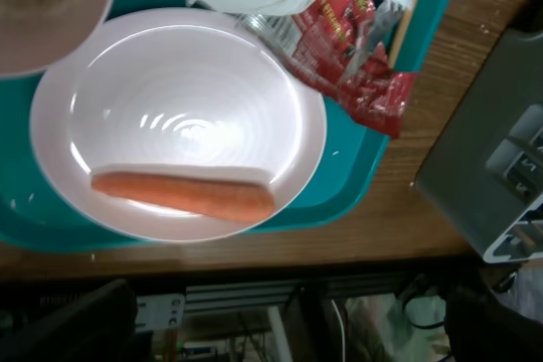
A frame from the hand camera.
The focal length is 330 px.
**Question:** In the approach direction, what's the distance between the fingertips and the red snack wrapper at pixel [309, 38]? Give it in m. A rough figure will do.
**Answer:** 0.13 m from the fingertips.

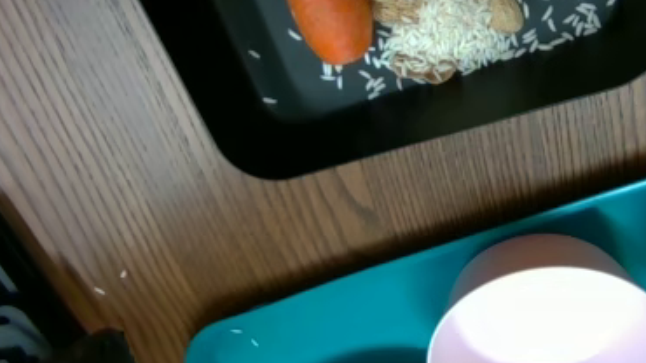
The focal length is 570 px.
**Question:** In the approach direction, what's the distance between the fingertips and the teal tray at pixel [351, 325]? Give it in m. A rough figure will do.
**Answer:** 0.18 m from the fingertips.

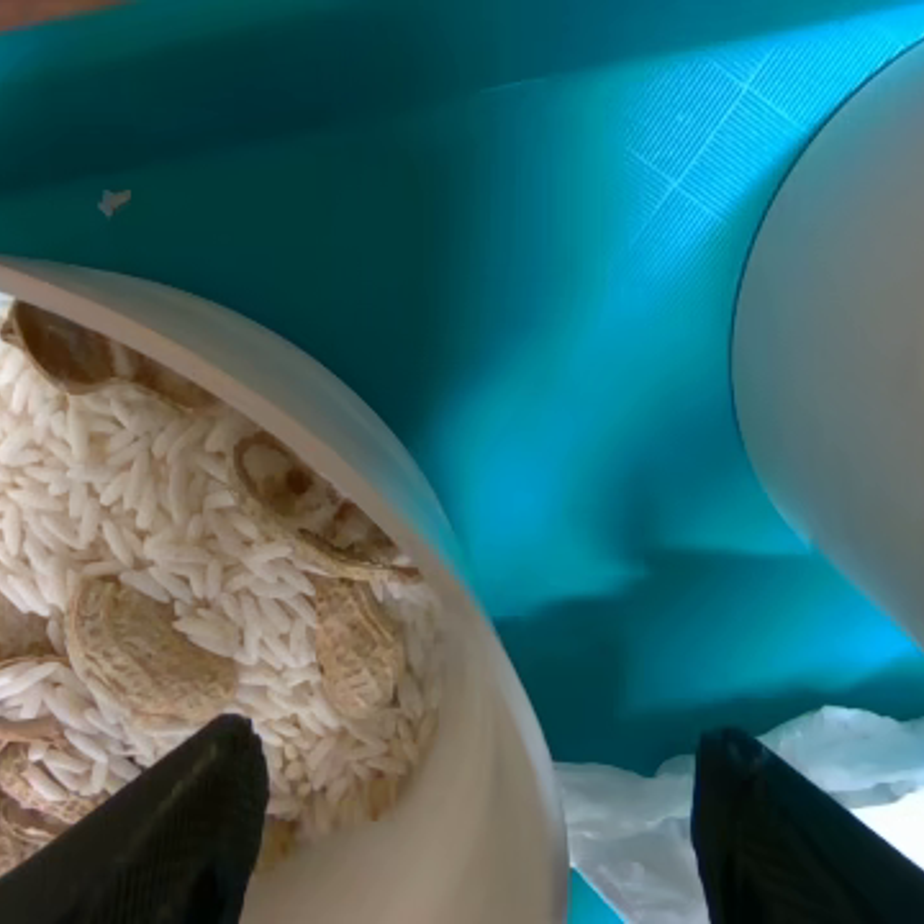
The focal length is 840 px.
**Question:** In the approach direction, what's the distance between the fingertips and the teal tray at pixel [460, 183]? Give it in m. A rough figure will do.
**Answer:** 0.03 m from the fingertips.

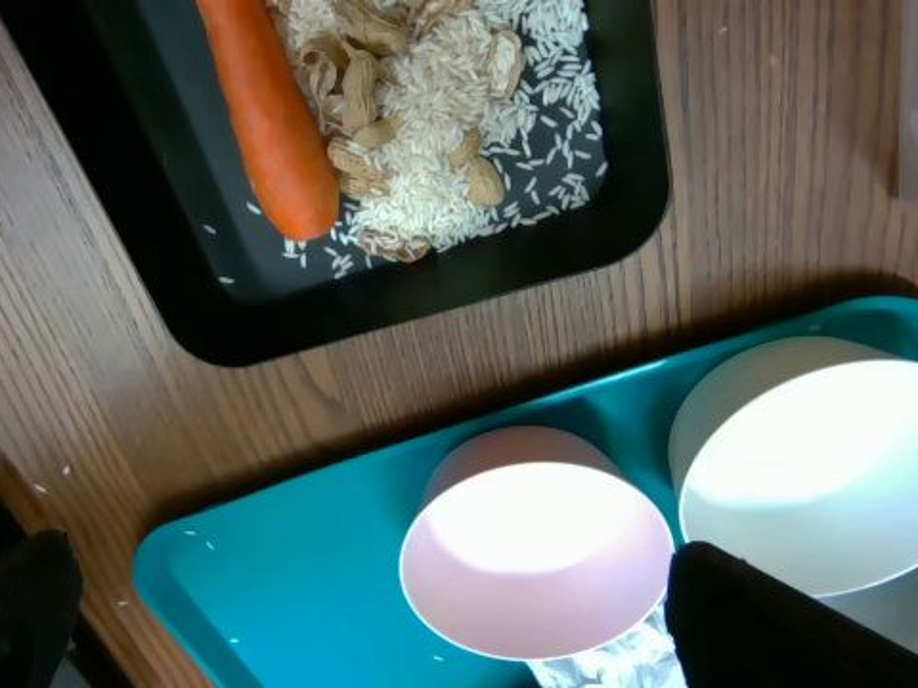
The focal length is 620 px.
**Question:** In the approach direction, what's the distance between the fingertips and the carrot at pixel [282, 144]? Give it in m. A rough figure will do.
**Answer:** 0.15 m from the fingertips.

